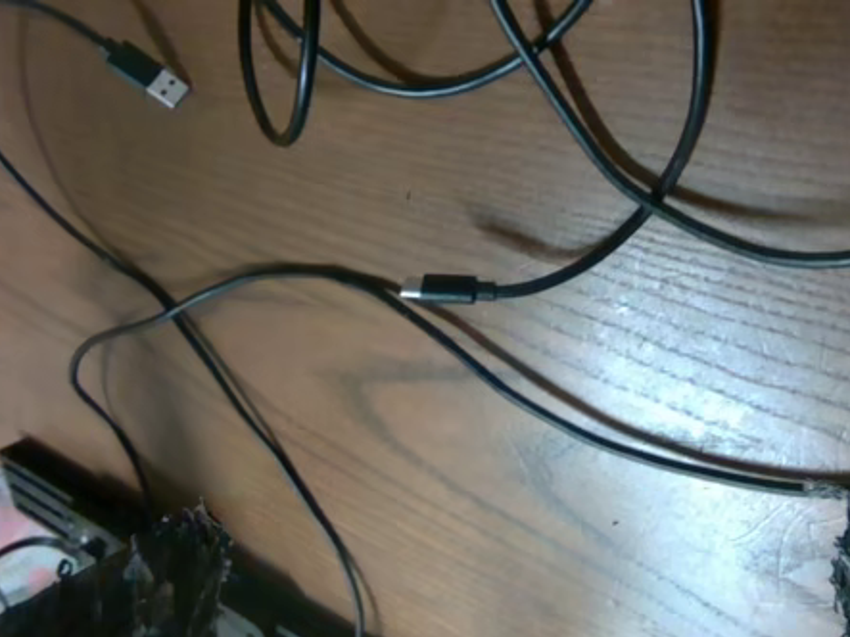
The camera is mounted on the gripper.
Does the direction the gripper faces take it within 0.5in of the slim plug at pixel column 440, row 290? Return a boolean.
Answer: False
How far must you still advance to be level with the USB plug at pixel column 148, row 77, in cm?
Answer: ~21.5cm
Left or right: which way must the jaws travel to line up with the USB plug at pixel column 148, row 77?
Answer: Left
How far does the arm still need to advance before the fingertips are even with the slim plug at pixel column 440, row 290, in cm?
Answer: ~12.4cm
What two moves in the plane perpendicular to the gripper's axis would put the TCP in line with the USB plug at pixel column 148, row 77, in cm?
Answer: Left 15.8cm; up 6.4cm
